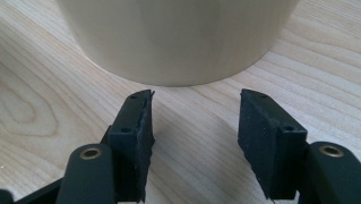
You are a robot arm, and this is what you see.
Q1. Tell me how far it is between the cream perforated container at (x=174, y=14) and the point at (x=306, y=153).
A1. 6 centimeters

Q2. Give me the range from the camera to the point at (x=2, y=129).
A2. 11 centimeters

Q3. What distance separates the cream perforated container at (x=174, y=14) from the camera?
A3. 8 centimeters

Q4. distance from camera to the point at (x=147, y=40)?
A4. 10 centimeters

Q5. Compute the depth of the point at (x=137, y=137) in camera coordinates.
A5. 6 centimeters

